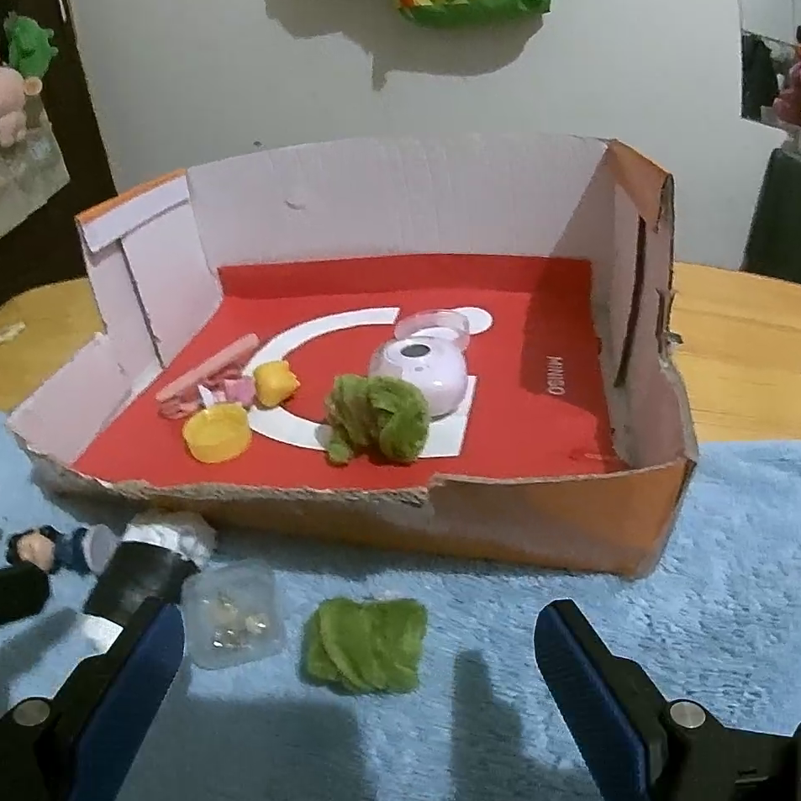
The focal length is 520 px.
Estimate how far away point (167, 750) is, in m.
0.14
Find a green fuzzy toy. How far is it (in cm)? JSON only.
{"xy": [385, 413], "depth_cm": 19.9}
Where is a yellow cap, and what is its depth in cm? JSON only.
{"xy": [217, 433], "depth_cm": 22.7}
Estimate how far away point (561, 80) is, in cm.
85.5
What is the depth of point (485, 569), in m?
0.17
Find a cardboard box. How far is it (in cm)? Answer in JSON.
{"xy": [567, 451], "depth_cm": 19.6}
